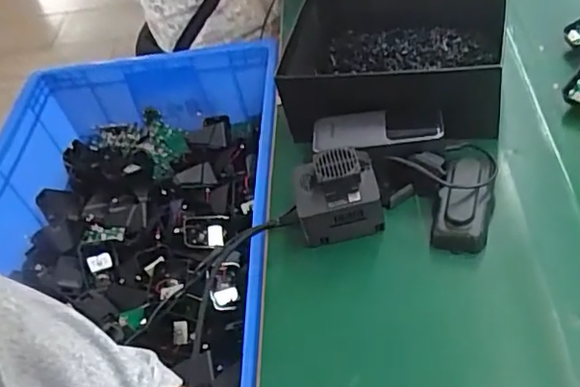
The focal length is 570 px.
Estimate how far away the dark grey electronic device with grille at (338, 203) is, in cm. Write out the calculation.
Opposite edges: (327, 149), (345, 241)
Physical size ≈ 8.9 cm
Size in pixels = √((345 − 327)² + (241 − 149)²) = 94 px
Distance from the camera = focal length × physical size / size in pixels = 570 × 8.9 / 94 = 54.0 cm
